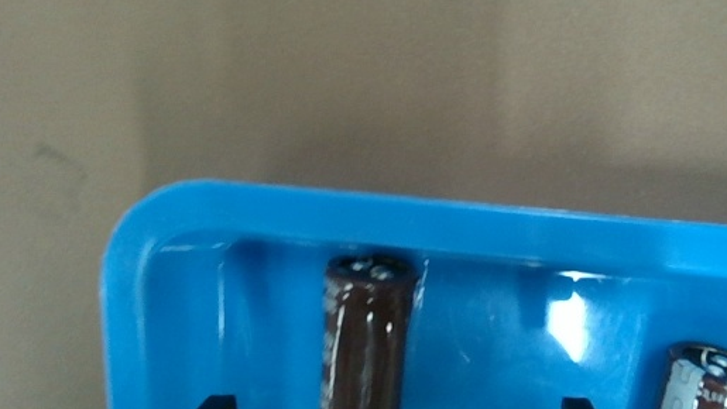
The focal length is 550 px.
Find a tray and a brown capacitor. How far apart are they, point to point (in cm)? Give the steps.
Tray: pixel (541, 229), depth ≈ 14.6 cm
Brown capacitor: pixel (362, 356), depth ≈ 15.7 cm
Difference across the image ≈ 6.1 cm
Depth difference = 15.7 - 14.6 = 1.1 cm
Straight-line distance = √(difference across the image² + depth difference²) = √(6.1² + 1.1²) = 6.2 cm
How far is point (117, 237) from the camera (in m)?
0.160
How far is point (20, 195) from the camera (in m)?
0.196
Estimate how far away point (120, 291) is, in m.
0.165
